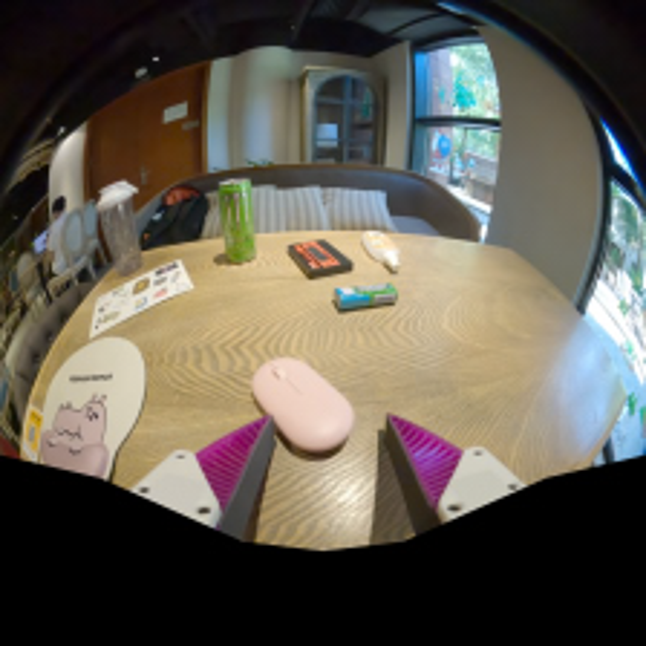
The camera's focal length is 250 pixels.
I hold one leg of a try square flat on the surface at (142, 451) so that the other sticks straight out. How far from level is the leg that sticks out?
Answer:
90°
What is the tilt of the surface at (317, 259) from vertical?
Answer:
89°
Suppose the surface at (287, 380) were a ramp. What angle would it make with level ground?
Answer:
4°
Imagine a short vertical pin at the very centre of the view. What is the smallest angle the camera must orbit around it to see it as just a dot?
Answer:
50°
